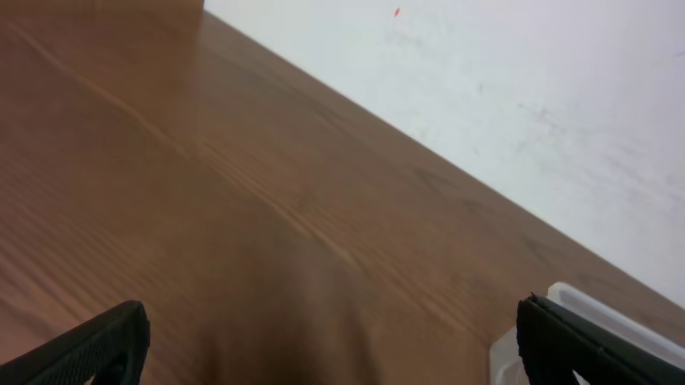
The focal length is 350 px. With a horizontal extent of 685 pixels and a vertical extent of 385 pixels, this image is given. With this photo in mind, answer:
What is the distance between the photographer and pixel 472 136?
595mm

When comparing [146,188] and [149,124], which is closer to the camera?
[146,188]

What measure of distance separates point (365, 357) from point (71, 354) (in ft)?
0.822

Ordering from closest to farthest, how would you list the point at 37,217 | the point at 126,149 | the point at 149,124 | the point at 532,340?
the point at 532,340 < the point at 37,217 < the point at 126,149 < the point at 149,124

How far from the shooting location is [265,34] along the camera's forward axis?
0.657 metres

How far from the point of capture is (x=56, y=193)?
0.274 metres

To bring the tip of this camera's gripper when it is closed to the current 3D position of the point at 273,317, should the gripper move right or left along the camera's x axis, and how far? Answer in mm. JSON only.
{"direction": "left", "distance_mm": 56}

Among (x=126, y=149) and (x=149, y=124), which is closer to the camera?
(x=126, y=149)

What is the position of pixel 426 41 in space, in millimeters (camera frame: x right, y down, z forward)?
(130, -244, 555)

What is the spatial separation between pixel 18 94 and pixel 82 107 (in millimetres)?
50

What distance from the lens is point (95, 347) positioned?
2.76 inches

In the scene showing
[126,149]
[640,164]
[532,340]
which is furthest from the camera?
[640,164]

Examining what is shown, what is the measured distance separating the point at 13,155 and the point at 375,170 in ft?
1.260

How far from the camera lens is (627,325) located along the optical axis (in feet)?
1.004

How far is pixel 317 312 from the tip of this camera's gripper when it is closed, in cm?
21.1

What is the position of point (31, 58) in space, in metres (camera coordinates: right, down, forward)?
(-0.341, -0.147, 0.374)

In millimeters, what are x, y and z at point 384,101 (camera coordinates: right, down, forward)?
(71, -166, 626)

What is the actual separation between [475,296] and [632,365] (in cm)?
35.3

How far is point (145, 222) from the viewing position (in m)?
0.288

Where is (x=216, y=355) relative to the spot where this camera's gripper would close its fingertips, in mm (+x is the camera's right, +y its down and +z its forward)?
(-87, 78, 142)

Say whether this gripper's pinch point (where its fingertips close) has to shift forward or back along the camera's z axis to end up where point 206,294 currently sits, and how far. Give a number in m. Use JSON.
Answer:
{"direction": "forward", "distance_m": 0.170}

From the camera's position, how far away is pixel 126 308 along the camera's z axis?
0.083m

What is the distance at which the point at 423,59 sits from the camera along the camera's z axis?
569 mm

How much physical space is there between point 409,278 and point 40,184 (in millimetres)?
339

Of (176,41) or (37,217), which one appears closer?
(37,217)

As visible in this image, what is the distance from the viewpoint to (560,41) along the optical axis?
485 mm

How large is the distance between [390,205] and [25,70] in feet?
1.404
